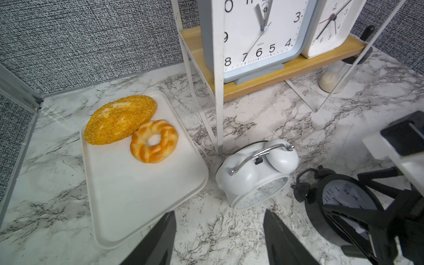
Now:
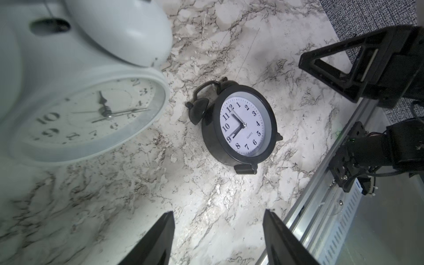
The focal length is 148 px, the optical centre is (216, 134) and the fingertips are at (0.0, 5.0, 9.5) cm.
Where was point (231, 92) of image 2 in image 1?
[330, 180]
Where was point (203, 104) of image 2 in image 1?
[306, 188]
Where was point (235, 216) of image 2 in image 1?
out of view
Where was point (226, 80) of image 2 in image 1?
[322, 168]
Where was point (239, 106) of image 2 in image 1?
[338, 191]
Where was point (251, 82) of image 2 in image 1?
[350, 168]
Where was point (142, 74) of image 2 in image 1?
[284, 176]
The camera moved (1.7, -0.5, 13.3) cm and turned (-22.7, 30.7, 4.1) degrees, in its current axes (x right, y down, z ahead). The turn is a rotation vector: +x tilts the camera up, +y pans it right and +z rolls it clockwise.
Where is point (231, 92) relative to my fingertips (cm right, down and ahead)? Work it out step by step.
In image 1: (330, 180)
Lens distortion: small, but non-square pixels can throw off triangulation
Depth ≈ 19.0 cm
Right of the camera ≈ 1.9 cm
Down from the camera ≈ -5.0 cm
From the fingertips = (right, down, depth) - fingertips = (1.9, -5.0, 19.0) - (0.0, 5.0, 9.5) = (1.9, -10.0, 9.5) cm
Between the fingers? no
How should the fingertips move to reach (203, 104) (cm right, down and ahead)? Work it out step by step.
In image 1: (306, 188)
Lens distortion: small, but non-square pixels can throw off triangulation
Depth ≈ 18.6 cm
Right of the camera ≈ -1.6 cm
Down from the camera ≈ -3.5 cm
From the fingertips = (right, down, depth) - fingertips = (-1.6, -3.5, 18.6) - (0.0, 5.0, 9.5) = (-1.6, -8.5, 9.1) cm
Between the fingers? no
